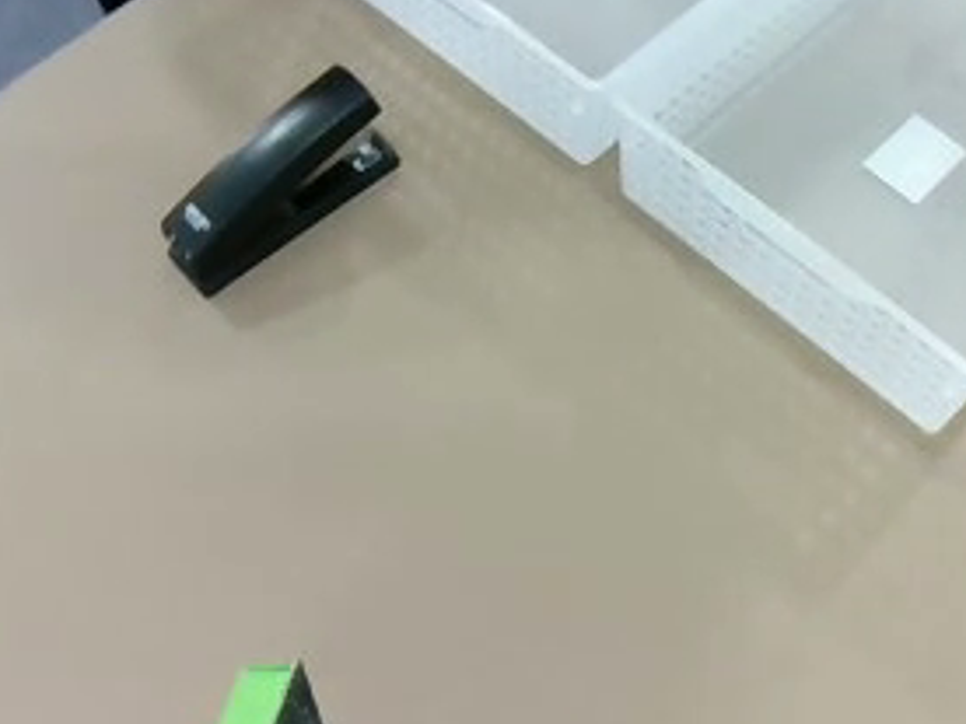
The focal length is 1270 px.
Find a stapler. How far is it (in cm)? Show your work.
Location: (281, 180)
Edges: (179, 267), (377, 105)
Size in pixels = √((377 - 179)² + (267 - 105)²) = 256 px
True size ≈ 11.7 cm
Distance from the camera = focal length · true size / size in pixels = 1270 · 11.7 / 256 = 58.0 cm
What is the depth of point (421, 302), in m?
0.583
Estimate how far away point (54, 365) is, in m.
0.554
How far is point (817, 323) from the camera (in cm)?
56.7
